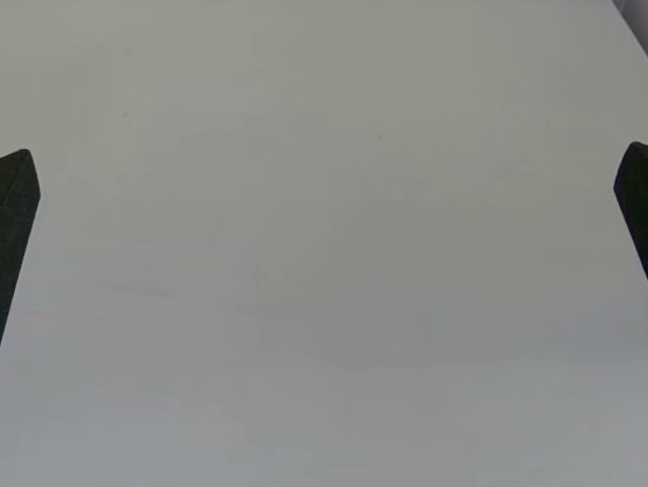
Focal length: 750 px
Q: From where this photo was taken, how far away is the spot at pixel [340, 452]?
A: It's roughly 33.6 cm from the lens.
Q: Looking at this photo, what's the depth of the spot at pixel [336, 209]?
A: Depth: 45.0 cm.
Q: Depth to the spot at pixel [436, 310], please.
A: Estimated at 39.8 cm.
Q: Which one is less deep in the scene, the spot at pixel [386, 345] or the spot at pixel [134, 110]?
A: The spot at pixel [386, 345] is nearer.
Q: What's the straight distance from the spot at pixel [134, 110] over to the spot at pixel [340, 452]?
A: The distance is about 28.9 cm.
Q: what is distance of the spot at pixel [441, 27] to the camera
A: It's about 62.1 cm away.
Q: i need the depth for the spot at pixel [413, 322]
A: Its depth is about 39.2 cm.
